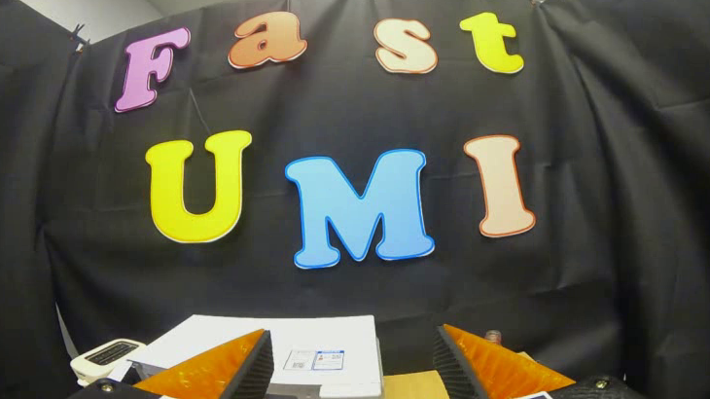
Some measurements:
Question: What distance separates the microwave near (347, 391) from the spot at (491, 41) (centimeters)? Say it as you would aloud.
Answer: One hundred six centimetres.

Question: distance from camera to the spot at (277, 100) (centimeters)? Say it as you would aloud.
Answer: Seventy-four centimetres.

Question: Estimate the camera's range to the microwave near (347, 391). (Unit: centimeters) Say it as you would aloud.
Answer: Thirty-two centimetres.

